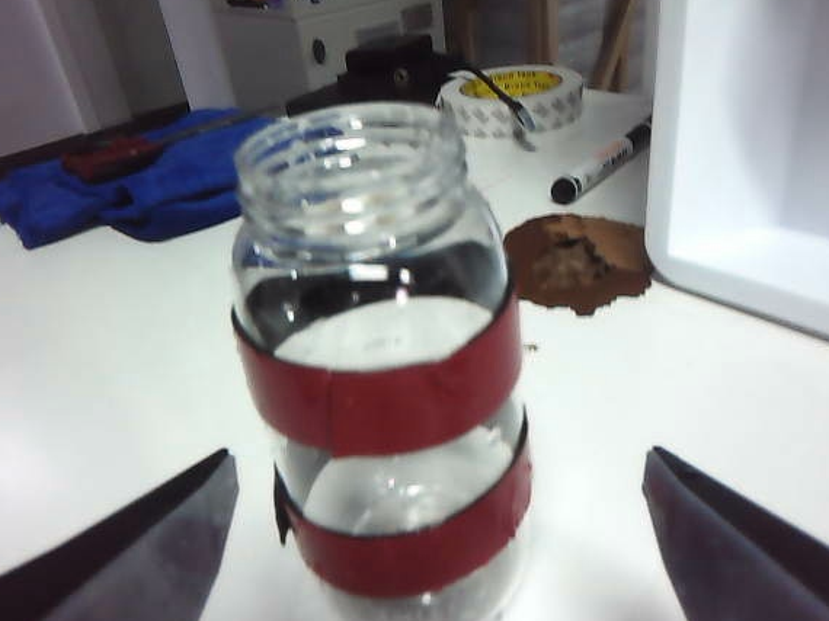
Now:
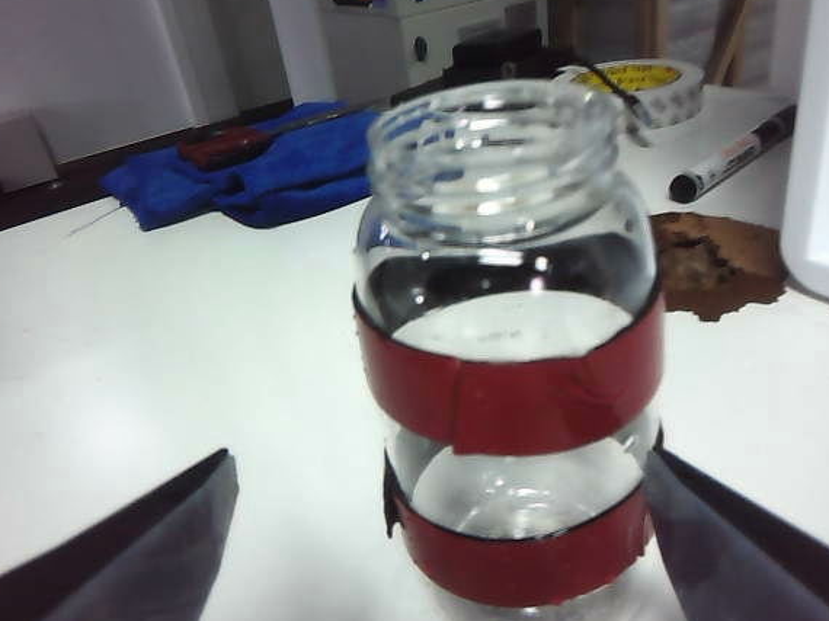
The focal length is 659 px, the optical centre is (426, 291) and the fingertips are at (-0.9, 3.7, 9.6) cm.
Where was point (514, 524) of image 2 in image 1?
[407, 520]
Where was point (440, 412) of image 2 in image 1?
[317, 422]
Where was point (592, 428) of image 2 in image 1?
[457, 423]
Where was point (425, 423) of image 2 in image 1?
[305, 433]
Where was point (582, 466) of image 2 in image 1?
[463, 458]
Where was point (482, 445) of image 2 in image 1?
[357, 449]
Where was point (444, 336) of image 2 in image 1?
[317, 349]
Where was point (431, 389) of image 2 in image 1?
[307, 400]
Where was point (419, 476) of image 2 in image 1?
[312, 484]
